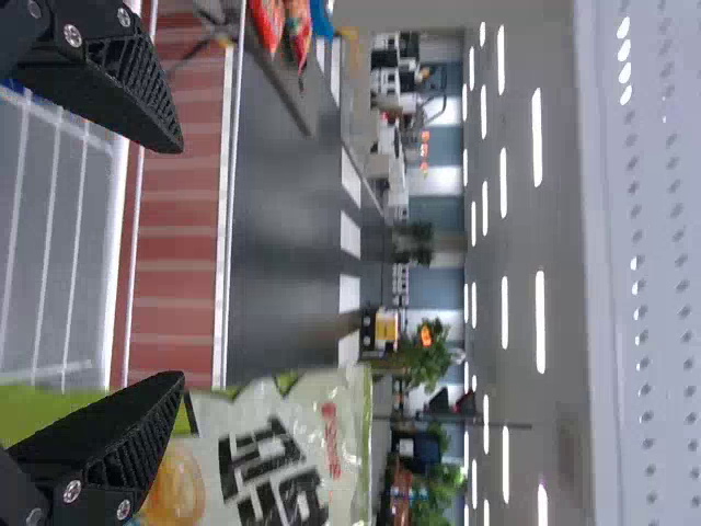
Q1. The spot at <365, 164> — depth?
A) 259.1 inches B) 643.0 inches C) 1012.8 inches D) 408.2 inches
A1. A

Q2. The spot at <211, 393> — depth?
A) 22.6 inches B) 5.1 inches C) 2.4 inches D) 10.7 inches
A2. D

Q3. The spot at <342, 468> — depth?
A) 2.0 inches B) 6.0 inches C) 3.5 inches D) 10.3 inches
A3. D

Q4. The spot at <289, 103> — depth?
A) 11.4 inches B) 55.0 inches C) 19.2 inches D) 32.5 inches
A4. B

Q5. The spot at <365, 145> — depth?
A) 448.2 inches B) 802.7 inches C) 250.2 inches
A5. C

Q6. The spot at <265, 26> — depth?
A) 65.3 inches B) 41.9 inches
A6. B

